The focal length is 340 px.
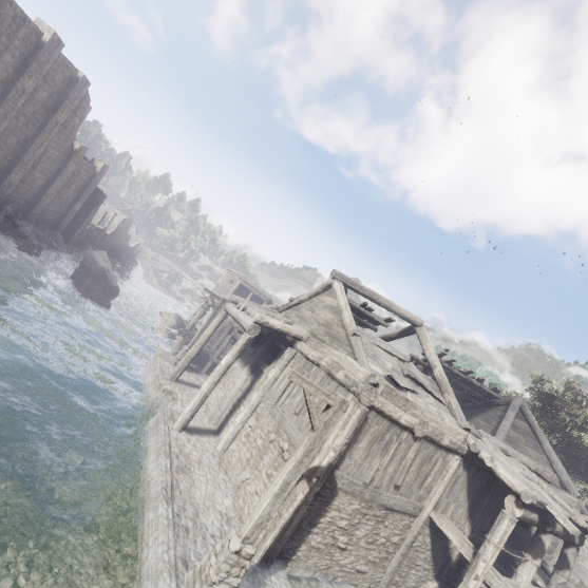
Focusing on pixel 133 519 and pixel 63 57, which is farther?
pixel 63 57

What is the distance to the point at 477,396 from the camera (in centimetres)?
1999

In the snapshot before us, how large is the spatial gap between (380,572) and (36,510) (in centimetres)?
1045

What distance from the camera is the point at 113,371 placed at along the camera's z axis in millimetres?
17126

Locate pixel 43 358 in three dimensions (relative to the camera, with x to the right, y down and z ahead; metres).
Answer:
(-10.50, 2.74, 13.79)

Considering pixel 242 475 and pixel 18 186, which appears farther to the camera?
pixel 18 186

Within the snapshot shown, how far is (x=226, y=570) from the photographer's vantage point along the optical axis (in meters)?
6.40

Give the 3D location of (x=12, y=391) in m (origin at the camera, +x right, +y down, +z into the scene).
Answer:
(-9.16, 3.18, 10.59)

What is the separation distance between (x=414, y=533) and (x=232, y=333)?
16.8 metres

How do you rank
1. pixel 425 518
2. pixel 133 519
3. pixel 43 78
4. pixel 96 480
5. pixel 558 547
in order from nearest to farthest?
pixel 133 519, pixel 96 480, pixel 425 518, pixel 558 547, pixel 43 78

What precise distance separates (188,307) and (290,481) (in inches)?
2549

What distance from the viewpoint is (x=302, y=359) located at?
42.9 feet

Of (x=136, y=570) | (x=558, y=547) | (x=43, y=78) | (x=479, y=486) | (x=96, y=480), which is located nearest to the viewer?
(x=136, y=570)

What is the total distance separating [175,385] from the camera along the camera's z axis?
1646cm

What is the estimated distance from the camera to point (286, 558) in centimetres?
925

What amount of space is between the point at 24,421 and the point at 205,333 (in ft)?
27.1

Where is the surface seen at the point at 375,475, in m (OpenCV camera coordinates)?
(2.49, 5.61, 10.15)

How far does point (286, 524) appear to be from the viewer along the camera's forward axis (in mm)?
8770

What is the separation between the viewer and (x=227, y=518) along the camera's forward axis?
31.5 ft

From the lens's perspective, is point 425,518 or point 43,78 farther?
point 43,78

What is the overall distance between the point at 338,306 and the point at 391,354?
101 inches

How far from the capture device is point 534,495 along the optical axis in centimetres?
951

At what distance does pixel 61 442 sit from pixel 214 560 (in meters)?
6.35
